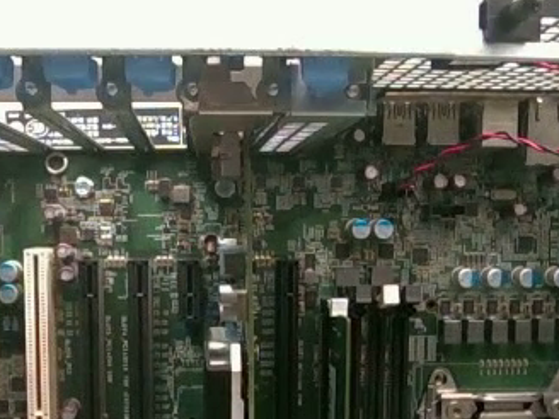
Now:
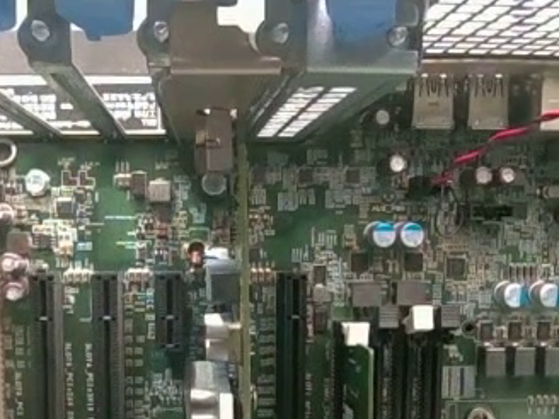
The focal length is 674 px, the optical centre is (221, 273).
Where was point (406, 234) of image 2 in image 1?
[379, 228]
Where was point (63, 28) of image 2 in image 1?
[127, 87]
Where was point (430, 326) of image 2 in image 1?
[396, 301]
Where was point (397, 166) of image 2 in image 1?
[371, 174]
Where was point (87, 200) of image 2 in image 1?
[124, 201]
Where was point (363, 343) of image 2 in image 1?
[343, 314]
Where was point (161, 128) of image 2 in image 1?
[182, 144]
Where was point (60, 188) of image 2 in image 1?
[102, 191]
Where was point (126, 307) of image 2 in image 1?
[155, 287]
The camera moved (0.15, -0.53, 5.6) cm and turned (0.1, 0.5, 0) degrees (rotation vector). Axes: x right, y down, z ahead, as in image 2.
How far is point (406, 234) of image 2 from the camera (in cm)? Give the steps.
In image 1: (379, 228)
Lens distortion: small
Corrected for the turn = (379, 228) rotated by (-0.1, -0.5, 0) degrees = (373, 229)
Disparity in x = 373 − 406 = -33 px
Pixels from centre = 373 − 221 = 152 px
Depth = (focal length × move right − pixels from centre × move ahead) / disparity = (674 × 0.15 − 152 × 5.6) / (-33) = (101.1 − 851.2) / (-33) = -750.1 / (-33) = 22.7 cm
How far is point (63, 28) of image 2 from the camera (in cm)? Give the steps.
In image 1: (127, 87)
Lens distortion: small
Corrected for the turn = (127, 87) rotated by (-0.1, -0.5, 0) degrees = (121, 88)
Disparity in y = 88 − 28 = 60 px
Pixels from centre = 88 − 273 = -185 px
Depth = (focal length × move down − pixels from centre × move ahead) / disparity = (674 × (-0.53) − (-185) × 5.6) / 60 = (-357.22 − (-1036)) / 60 = 678.78 / 60 = 11.3 cm
